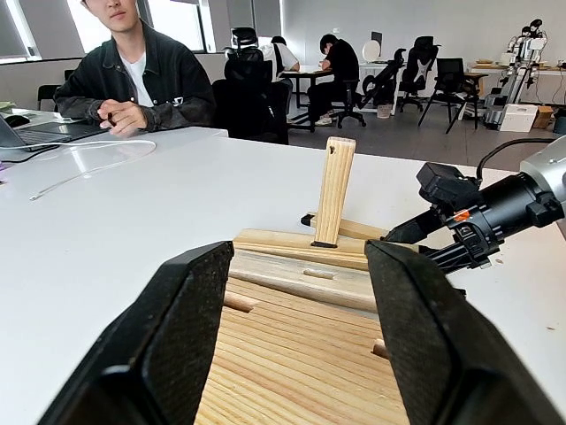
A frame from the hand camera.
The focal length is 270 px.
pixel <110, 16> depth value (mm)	755
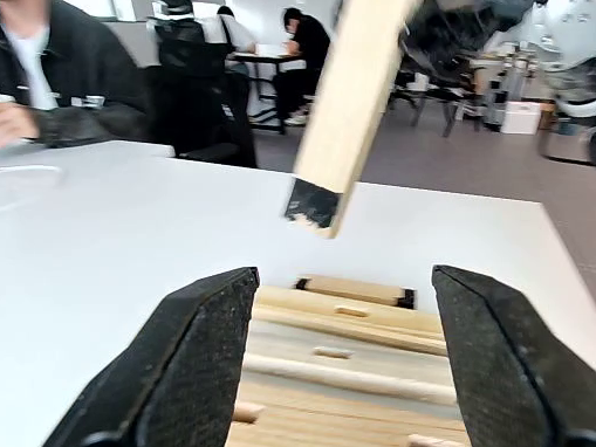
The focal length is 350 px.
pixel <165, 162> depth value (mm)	807
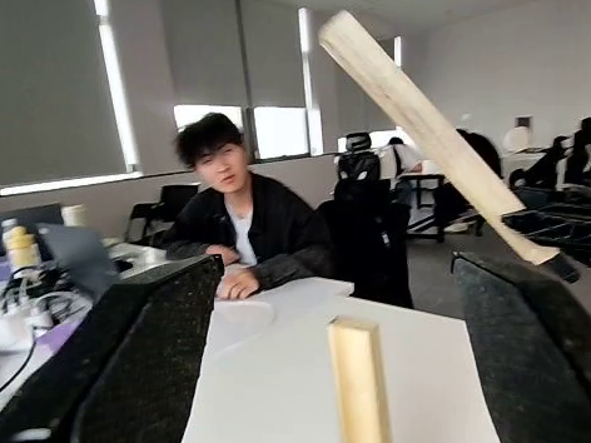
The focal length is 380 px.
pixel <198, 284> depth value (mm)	88
